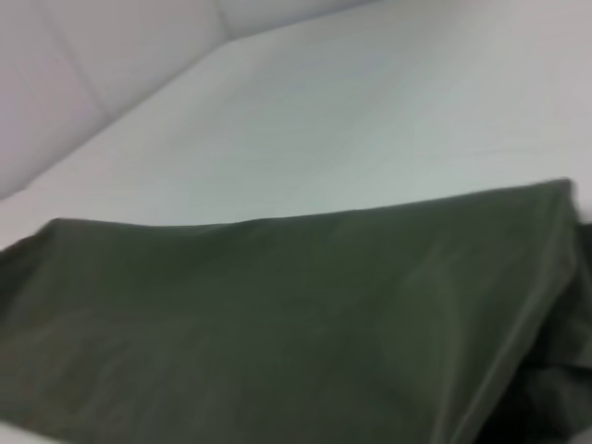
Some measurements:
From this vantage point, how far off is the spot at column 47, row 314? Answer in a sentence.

I'd say 48.7 cm.

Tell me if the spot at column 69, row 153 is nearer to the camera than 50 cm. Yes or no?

No.

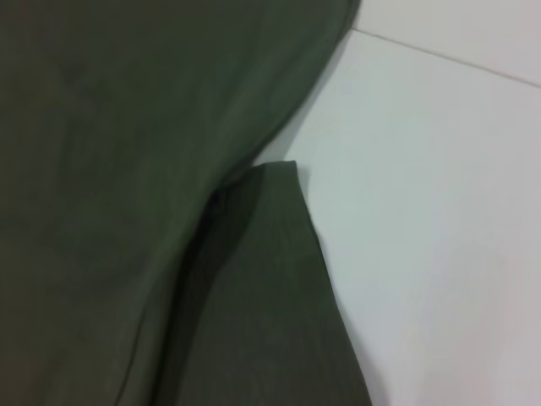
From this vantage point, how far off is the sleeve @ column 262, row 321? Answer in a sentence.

I'd say 27.8 cm.

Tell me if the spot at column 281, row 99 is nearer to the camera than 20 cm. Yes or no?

No.

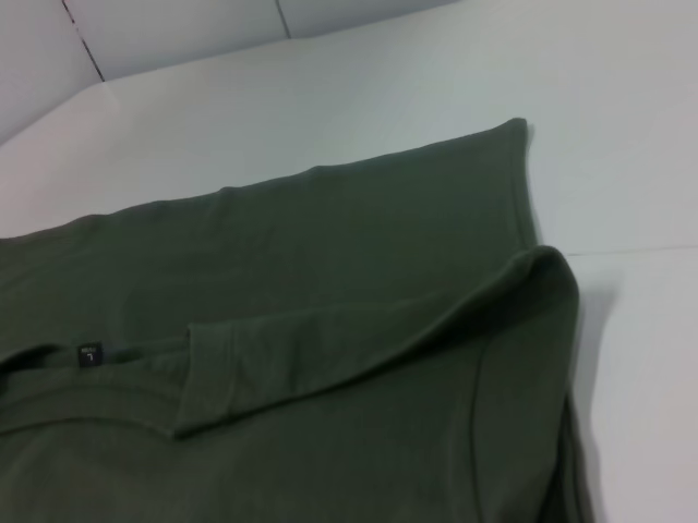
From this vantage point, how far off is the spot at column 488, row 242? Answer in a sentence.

I'd say 39.5 cm.

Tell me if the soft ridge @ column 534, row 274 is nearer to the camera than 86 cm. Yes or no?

Yes.

